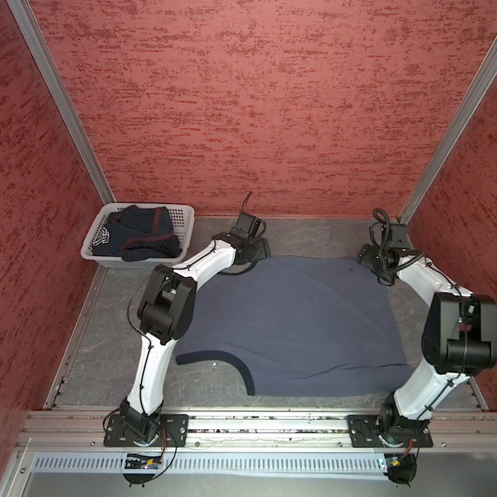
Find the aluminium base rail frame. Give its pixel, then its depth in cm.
(482, 431), 77.2 cm
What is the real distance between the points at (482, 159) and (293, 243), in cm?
63.2
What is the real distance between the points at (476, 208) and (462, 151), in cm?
20.0
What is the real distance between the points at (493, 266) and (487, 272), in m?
0.035
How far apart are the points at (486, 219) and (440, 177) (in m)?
0.271
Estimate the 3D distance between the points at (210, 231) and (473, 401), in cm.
98.6
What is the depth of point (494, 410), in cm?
82.2
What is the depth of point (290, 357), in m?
0.880
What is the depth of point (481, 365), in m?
0.497
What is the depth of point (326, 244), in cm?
116.2
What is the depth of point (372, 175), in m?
1.120
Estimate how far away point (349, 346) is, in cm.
91.8
